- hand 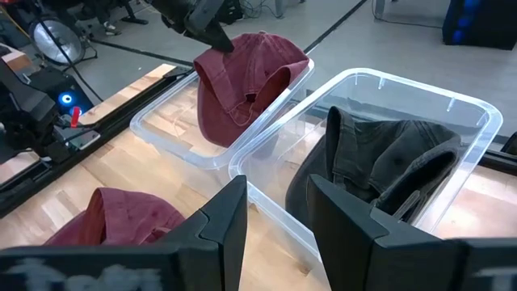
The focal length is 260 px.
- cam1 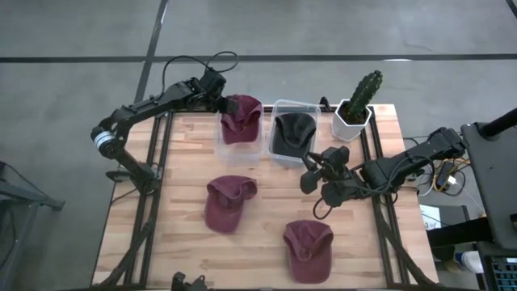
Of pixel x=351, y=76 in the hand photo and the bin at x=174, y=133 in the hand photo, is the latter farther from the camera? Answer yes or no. Yes
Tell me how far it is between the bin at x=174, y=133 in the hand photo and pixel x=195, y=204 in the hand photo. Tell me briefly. Straight line: 21.0 cm.
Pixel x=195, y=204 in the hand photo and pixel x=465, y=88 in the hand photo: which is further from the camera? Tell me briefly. It would be pixel x=465, y=88 in the hand photo.
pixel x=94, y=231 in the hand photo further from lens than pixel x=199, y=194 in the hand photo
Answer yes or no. No
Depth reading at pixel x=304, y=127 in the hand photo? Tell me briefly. Somewhere near 35.9 cm.
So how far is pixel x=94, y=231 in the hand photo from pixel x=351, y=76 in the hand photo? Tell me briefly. Close to 43.6 cm.
